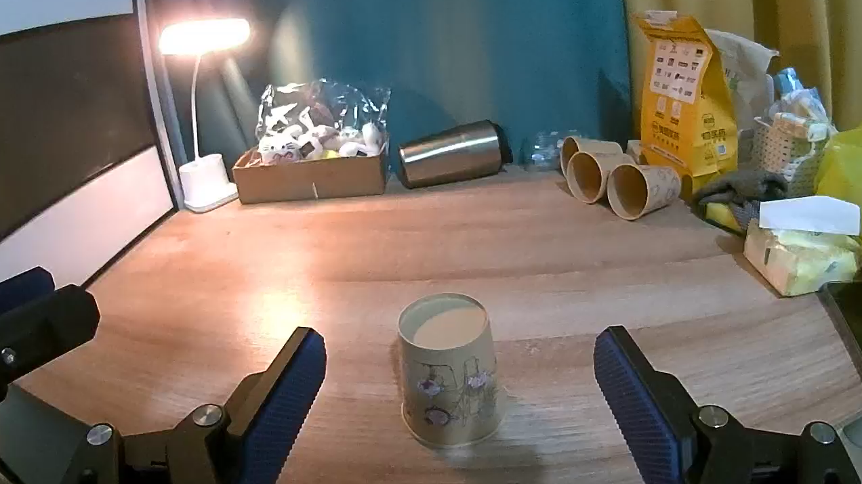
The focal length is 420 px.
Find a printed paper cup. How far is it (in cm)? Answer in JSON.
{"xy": [448, 371], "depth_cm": 21.7}
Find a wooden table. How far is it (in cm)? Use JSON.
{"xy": [533, 248], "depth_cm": 45.7}
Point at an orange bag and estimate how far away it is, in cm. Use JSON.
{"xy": [682, 107], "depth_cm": 49.0}
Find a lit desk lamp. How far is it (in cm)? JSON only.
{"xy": [206, 180], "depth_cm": 62.8}
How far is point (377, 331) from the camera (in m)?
0.347
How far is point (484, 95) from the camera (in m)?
0.686
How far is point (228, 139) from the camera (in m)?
0.672
